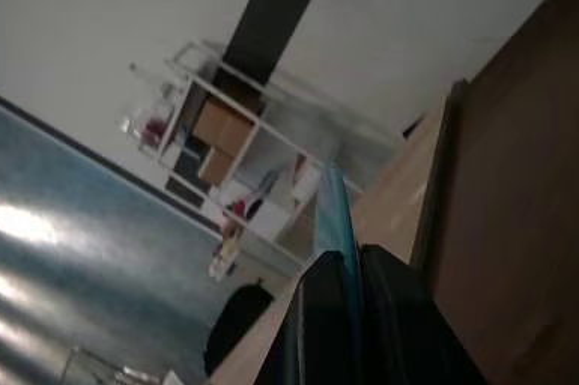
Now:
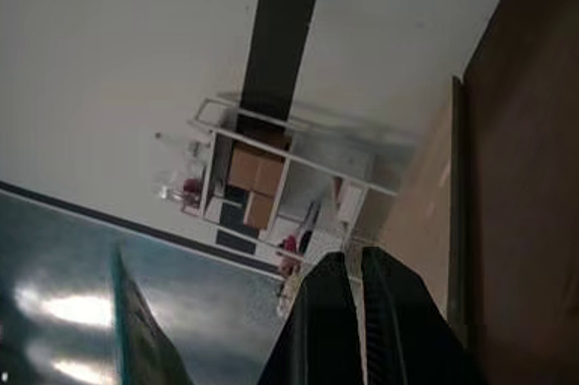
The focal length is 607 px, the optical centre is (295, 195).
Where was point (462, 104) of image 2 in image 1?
[450, 126]
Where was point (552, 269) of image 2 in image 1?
[511, 325]
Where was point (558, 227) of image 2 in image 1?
[526, 286]
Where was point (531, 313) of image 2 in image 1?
[479, 360]
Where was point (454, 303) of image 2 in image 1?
hidden
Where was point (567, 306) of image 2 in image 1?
[519, 365]
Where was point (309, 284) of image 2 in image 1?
on the gripper
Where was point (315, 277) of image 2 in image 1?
on the gripper
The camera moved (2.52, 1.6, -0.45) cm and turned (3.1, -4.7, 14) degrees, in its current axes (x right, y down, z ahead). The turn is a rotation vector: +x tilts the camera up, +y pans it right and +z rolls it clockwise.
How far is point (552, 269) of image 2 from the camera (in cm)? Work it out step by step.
In image 1: (511, 325)
Lens distortion: small
With the camera's turn undone = (511, 325) rotated by (-3.1, 4.7, -14) degrees = (602, 299)
Parallax in x = 602 - 552 = 50 px
Pixels from centre = 602 - 295 = 307 px
Depth = (focal length * move right - pixels from centre * move ahead) / parallax = (607 * 2.52 - 307 * (-0.45)) / 50 = (1529.64 - (-138.15)) / 50 = 1667.79 / 50 = 33.4 cm
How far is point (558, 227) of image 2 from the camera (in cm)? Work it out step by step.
In image 1: (526, 286)
Lens distortion: small
With the camera's turn undone = (526, 286) rotated by (-3.1, 4.7, -14) degrees = (607, 256)
Parallax in x = 607 - 558 = 49 px
Pixels from centre = 607 - 295 = 312 px
Depth = (focal length * move right - pixels from centre * move ahead) / parallax = (607 * 2.52 - 312 * (-0.45)) / 49 = (1529.64 - (-140.4)) / 49 = 1670.04 / 49 = 34.1 cm
